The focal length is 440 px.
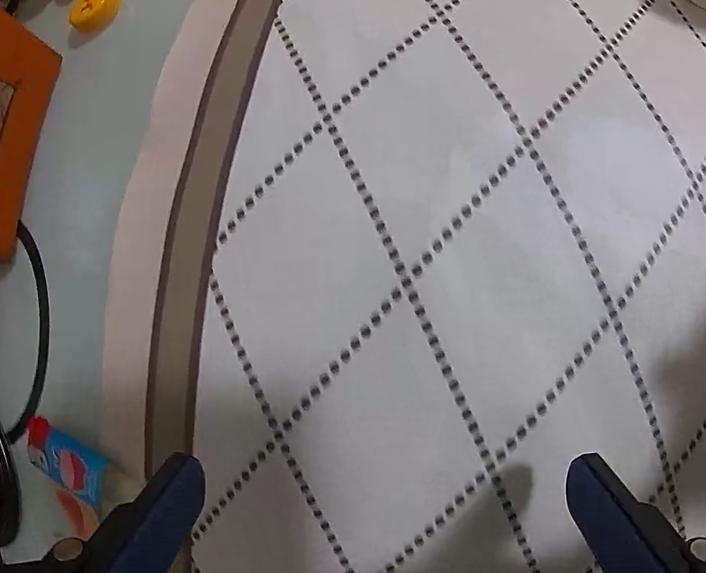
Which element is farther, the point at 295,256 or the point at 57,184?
the point at 57,184

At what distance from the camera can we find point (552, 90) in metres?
0.135

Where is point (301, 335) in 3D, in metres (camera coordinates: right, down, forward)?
(-0.016, 0.015, 0.137)

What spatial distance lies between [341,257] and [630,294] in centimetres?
9.5

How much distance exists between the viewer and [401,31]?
0.477ft

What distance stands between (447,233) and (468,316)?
0.088 feet

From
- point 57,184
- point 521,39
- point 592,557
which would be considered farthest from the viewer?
point 57,184

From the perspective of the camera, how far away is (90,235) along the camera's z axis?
16.0 centimetres

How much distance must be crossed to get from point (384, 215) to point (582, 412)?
0.089m

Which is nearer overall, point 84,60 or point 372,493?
point 372,493

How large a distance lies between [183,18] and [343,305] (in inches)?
6.17

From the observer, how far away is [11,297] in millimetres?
166

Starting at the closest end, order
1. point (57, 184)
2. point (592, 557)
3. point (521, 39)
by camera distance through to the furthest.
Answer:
point (592, 557) < point (521, 39) < point (57, 184)

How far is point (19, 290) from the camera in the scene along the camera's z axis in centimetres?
16.5

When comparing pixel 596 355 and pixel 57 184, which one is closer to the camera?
pixel 596 355

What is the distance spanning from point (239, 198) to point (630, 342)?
13.8 cm

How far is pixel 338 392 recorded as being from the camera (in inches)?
5.24

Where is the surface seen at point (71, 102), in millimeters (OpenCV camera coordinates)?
(-140, -94, 173)

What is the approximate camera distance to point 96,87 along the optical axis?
171 millimetres

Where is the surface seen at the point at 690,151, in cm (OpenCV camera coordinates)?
(12.5, -5.5, 12.5)

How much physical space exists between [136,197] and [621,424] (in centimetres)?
18.9

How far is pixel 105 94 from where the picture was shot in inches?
6.68

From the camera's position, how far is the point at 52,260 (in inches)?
6.42
